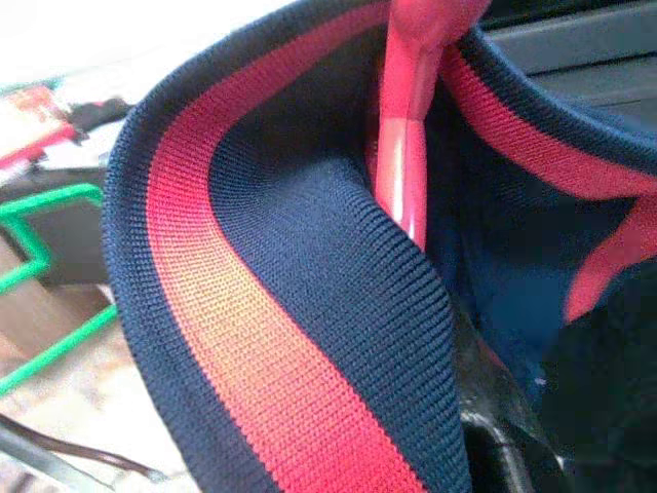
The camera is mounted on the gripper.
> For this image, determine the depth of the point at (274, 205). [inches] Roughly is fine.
3
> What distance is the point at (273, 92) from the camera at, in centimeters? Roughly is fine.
7
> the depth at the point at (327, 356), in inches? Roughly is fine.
2
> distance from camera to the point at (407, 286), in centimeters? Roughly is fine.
6
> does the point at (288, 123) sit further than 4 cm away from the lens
yes
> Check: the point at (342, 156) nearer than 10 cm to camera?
yes
